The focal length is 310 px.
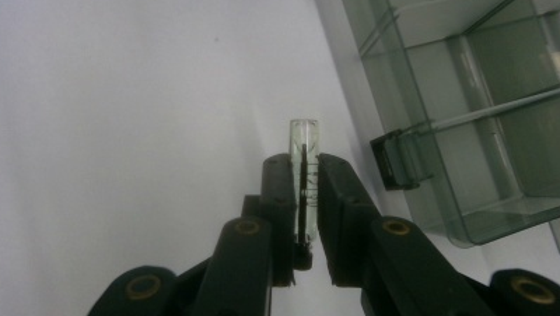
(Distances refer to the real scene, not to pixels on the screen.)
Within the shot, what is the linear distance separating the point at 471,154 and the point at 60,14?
0.226m

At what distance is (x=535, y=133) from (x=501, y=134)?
0.68 inches

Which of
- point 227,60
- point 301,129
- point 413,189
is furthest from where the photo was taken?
point 227,60

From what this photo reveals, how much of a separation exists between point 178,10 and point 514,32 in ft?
0.542

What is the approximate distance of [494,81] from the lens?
0.529 ft

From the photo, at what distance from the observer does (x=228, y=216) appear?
150 mm

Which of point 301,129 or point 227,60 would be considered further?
point 227,60

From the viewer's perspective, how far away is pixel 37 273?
13.9cm

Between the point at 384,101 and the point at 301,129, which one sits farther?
the point at 384,101

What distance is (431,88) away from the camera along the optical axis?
0.167 m

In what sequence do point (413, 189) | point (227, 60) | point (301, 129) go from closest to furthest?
1. point (301, 129)
2. point (413, 189)
3. point (227, 60)

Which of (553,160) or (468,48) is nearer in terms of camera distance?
(553,160)

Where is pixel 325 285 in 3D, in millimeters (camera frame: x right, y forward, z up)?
(23, 151, -64)

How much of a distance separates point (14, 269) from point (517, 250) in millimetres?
251

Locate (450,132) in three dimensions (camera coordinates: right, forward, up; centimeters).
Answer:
(9.1, 16.4, 1.4)

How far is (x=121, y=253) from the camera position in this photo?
0.143m

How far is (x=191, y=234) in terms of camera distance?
147mm

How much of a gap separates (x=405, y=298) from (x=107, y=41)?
171mm

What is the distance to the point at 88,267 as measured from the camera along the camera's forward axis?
14.1cm

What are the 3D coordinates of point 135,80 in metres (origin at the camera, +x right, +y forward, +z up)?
(-0.073, 0.152, 0.039)

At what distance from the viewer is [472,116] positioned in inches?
5.96

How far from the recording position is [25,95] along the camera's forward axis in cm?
14.6

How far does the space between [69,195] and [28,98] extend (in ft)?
0.170
